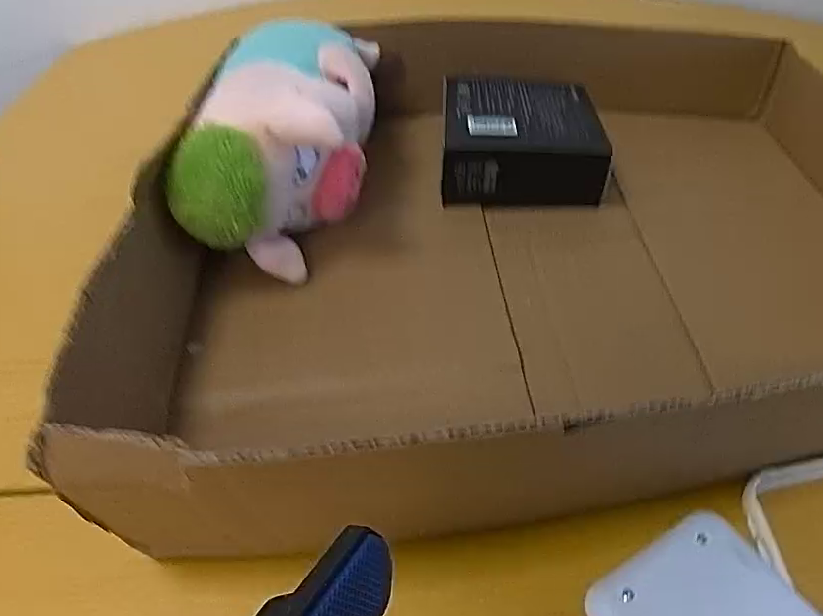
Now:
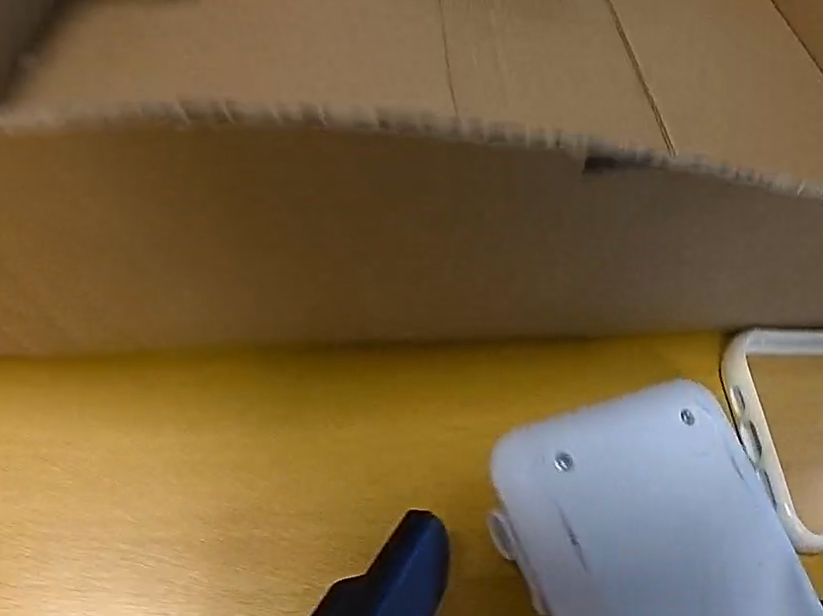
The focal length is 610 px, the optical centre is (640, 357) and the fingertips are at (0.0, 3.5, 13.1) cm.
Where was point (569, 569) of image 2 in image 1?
out of view
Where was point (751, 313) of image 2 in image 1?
[767, 457]
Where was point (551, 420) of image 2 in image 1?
[617, 568]
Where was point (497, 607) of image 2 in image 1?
out of view
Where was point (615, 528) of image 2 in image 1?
out of view
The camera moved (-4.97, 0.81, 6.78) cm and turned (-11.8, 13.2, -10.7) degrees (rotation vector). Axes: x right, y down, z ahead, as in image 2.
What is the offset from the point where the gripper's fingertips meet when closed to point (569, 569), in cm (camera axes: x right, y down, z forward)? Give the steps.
Same point in image 1: out of view, so can't triangulate
Depth ≈ 12.2 cm
Right of the camera ≈ -1.5 cm
Down from the camera ≈ 4.4 cm
From the fingertips = (right, down, depth) - fingertips = (-1.5, 4.4, 12.2) - (0.0, 3.5, 13.1) = (-1.5, 0.9, -0.9) cm
If I closed now, would that point be between the fingertips? yes
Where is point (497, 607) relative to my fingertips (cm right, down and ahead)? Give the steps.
Same point in image 1: out of view, so can't triangulate
Depth ≈ 12.9 cm
Right of the camera ≈ -3.3 cm
Down from the camera ≈ 5.7 cm
From the fingertips = (right, down, depth) - fingertips = (-3.3, 5.7, 12.9) - (0.0, 3.5, 13.1) = (-3.3, 2.2, -0.2) cm
If I closed now, would that point be between the fingertips? no
